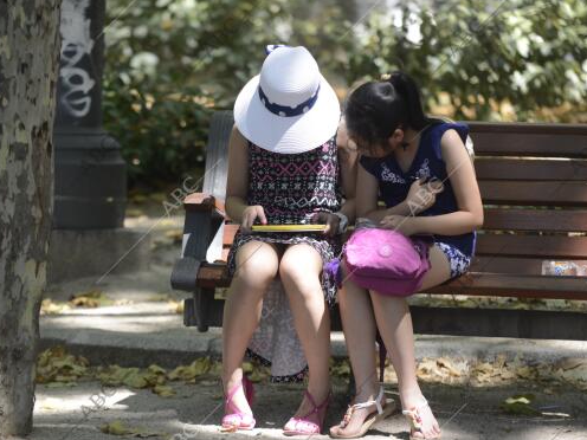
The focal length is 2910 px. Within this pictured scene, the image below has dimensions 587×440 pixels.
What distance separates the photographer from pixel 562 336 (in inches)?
381

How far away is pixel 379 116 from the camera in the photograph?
937cm

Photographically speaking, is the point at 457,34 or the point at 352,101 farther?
the point at 457,34

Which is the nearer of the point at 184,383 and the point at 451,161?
the point at 451,161

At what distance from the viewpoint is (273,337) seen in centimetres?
991

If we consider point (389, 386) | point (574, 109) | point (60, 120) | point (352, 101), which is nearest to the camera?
point (352, 101)

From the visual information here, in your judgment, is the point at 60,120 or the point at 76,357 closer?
the point at 76,357

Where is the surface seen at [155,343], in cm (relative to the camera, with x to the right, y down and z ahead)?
(-57, 51, 1199)

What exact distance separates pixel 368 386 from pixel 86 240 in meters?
5.90

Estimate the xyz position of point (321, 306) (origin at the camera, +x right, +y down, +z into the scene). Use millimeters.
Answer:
(90, 281, 9407)

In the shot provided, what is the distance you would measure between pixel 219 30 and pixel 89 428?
10431 mm

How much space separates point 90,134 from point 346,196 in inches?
220

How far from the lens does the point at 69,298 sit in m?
14.6

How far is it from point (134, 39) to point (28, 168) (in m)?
11.1

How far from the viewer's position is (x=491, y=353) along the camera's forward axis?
38.2 feet

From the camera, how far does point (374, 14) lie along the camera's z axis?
18.9 meters

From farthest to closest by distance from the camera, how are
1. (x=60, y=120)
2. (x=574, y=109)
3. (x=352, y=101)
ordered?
1. (x=574, y=109)
2. (x=60, y=120)
3. (x=352, y=101)

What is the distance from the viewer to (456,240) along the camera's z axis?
961cm

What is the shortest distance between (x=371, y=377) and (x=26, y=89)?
1.59 metres

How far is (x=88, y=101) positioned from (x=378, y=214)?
6052 millimetres

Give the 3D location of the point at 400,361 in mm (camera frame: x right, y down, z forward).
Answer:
(340, 450, 9267)

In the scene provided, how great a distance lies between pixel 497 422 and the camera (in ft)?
32.7

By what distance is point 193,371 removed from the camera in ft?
38.1
